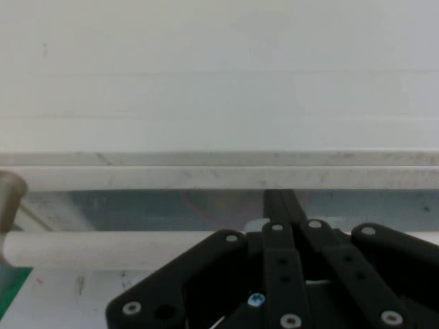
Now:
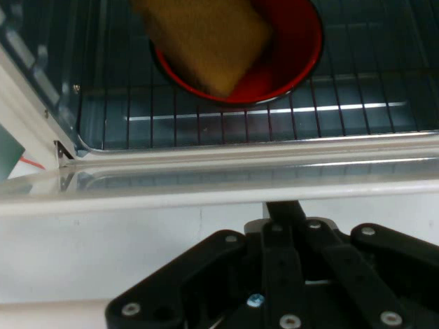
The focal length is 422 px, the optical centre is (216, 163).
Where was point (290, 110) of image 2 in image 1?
hidden
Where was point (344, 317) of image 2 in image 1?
on the gripper
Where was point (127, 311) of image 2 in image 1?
on the gripper
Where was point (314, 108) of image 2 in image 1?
hidden
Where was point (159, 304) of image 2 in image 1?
on the gripper
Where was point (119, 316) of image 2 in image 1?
on the gripper
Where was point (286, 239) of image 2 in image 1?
on the gripper
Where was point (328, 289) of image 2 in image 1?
on the gripper
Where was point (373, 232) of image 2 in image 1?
on the gripper
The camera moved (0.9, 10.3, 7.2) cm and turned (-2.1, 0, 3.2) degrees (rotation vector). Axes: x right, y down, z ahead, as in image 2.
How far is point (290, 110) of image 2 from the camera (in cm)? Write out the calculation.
In image 1: hidden, so can't triangulate
Depth by eye: about 45.2 cm
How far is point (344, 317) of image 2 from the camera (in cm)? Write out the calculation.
In image 1: it moves with the camera, so can't triangulate
Depth by eye: about 10.5 cm
